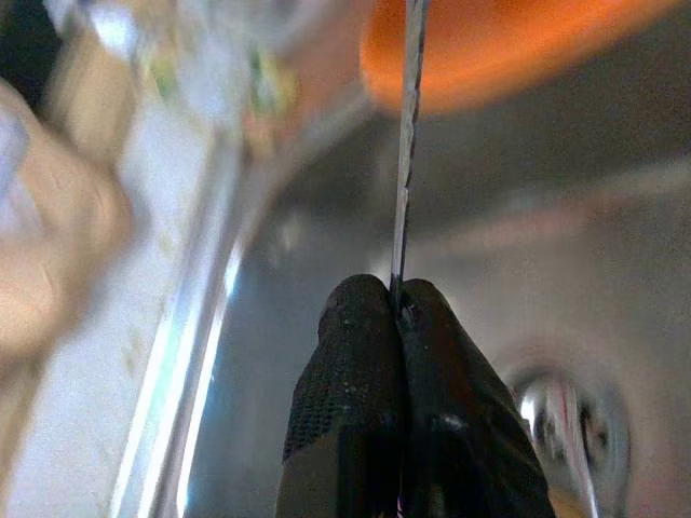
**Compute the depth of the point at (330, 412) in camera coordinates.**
About 2 inches.

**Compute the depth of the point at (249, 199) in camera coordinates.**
About 15 inches.

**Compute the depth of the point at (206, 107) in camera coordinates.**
About 14 inches.

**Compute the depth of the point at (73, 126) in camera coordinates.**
About 16 inches.

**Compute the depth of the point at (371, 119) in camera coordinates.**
About 11 inches.

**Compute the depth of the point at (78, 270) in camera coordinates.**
About 15 inches.

